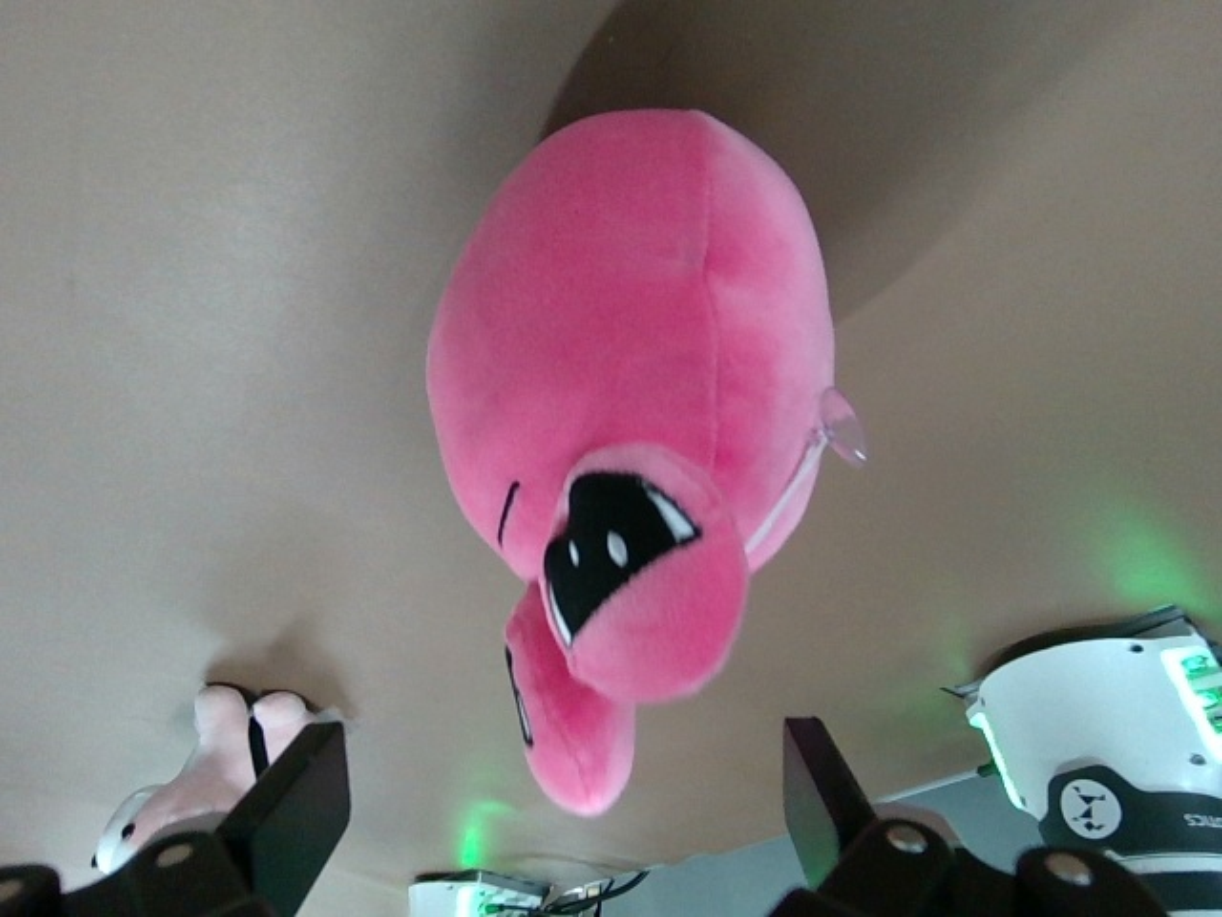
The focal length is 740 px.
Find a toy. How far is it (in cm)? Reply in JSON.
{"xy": [638, 409], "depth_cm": 18.9}
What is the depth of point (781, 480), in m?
0.20
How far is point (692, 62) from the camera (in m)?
0.26
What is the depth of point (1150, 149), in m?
0.27
